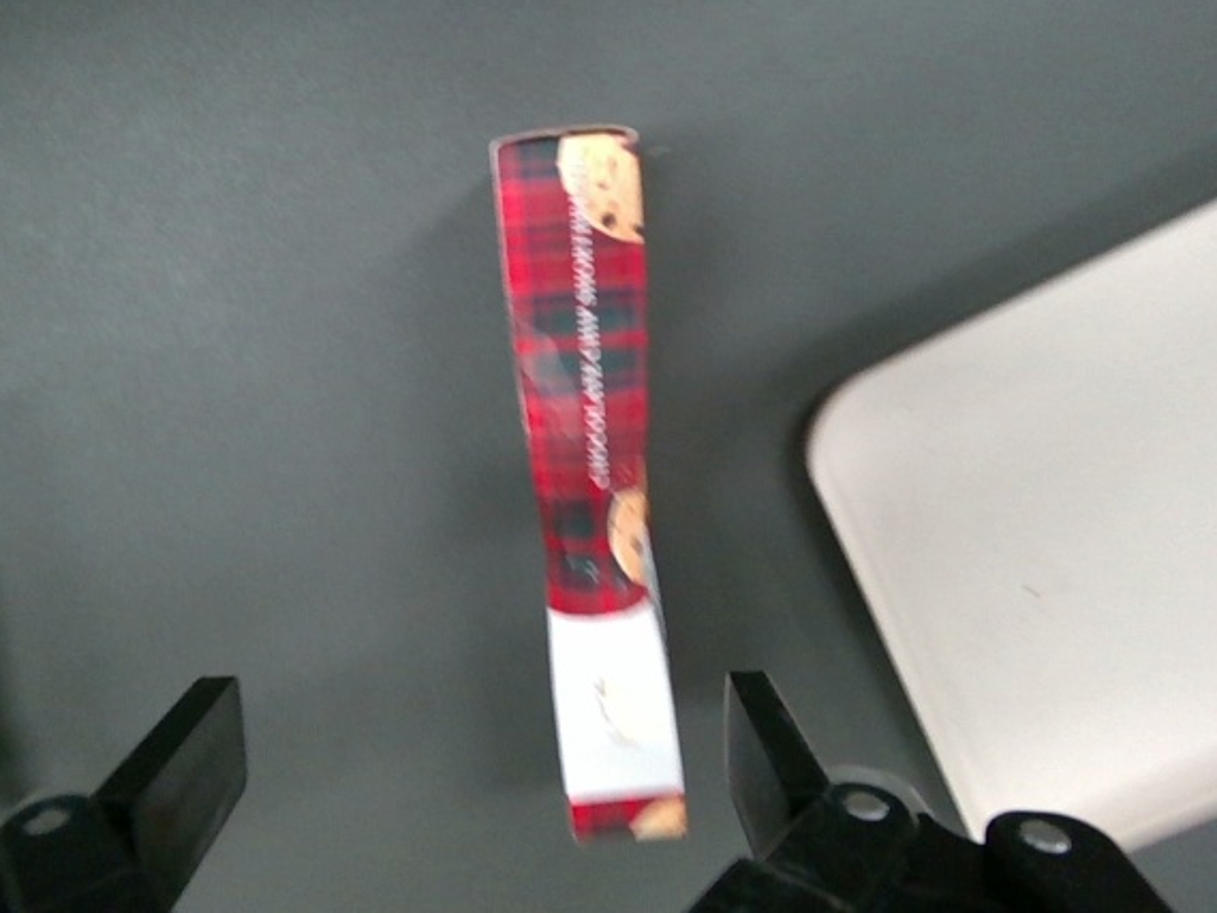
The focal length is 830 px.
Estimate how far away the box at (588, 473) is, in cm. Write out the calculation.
Real size ~ 23.0 cm
Opposite edges: (564, 131), (614, 830)
Size in the image = sqrt((614 - 564)**2 + (830 - 131)**2) = 701 px
Distance = focal length * real size / size in the image = 830 * 23.0 / 701 = 27.2 cm
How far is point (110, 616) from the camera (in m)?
0.36
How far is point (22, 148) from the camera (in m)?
0.31
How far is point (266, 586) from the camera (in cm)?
35.8
